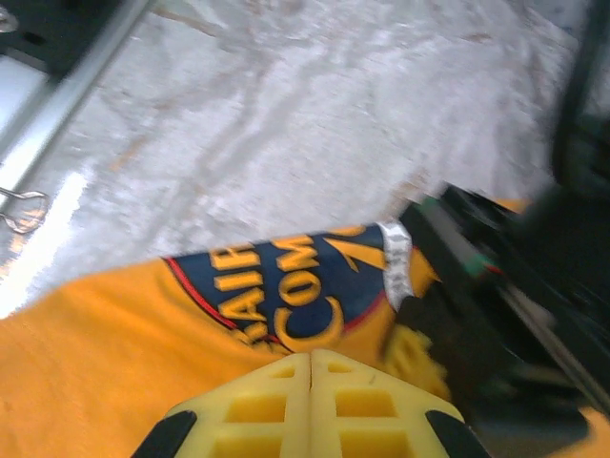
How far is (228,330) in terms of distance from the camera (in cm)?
18.0

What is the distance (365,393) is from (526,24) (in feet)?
1.66

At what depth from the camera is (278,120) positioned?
24.5cm

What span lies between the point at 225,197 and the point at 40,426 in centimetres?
13.1

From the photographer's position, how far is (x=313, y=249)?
20.5 centimetres

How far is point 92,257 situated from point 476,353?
16.8 centimetres

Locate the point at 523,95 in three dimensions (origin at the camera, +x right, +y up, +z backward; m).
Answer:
(0.219, 0.135, -0.371)

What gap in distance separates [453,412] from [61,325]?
156mm

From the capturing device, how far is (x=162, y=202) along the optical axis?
0.20 m

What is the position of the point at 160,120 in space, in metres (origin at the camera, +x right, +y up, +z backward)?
(-0.084, 0.062, -0.213)

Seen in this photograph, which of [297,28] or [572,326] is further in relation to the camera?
[297,28]

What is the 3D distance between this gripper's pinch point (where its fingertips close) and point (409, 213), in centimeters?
7.1

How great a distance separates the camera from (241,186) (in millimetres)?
219

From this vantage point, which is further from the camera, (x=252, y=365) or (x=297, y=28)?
(x=297, y=28)

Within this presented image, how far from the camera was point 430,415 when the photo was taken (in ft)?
0.20

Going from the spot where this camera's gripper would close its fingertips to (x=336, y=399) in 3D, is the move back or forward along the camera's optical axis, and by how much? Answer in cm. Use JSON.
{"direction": "back", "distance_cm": 2.3}

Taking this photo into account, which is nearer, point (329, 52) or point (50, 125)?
point (50, 125)

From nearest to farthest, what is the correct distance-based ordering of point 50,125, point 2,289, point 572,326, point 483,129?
point 572,326 → point 2,289 → point 50,125 → point 483,129

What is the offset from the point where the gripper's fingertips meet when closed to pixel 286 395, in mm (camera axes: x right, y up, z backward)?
(-5, 4, 23)

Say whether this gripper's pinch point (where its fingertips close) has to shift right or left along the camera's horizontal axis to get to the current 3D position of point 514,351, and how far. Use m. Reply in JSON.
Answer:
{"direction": "right", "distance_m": 0.051}

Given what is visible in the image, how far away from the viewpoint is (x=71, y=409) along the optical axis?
149mm

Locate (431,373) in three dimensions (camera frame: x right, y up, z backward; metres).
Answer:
(0.040, -0.046, -0.118)

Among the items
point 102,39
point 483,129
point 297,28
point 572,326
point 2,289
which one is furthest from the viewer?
point 483,129

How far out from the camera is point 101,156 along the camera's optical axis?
0.19m

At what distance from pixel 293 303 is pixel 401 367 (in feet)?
0.25

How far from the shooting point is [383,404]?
0.231 feet

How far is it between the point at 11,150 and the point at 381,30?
283mm
